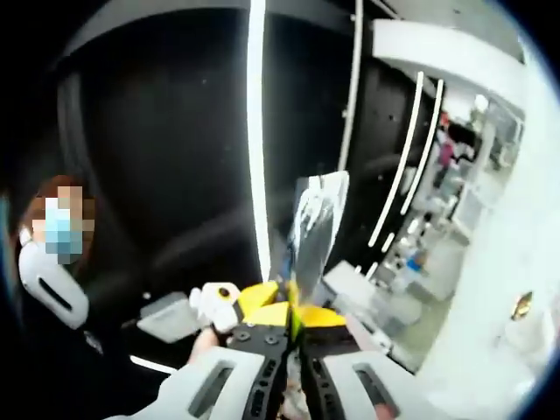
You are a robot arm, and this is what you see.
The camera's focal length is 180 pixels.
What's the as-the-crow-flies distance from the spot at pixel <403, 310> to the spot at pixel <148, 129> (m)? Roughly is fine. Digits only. 4.5
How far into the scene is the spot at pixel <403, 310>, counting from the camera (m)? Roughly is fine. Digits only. 2.7
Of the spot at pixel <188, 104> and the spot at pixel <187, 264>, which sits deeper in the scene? spot at pixel <187, 264>
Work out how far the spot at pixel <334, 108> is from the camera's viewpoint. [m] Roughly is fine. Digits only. 2.2
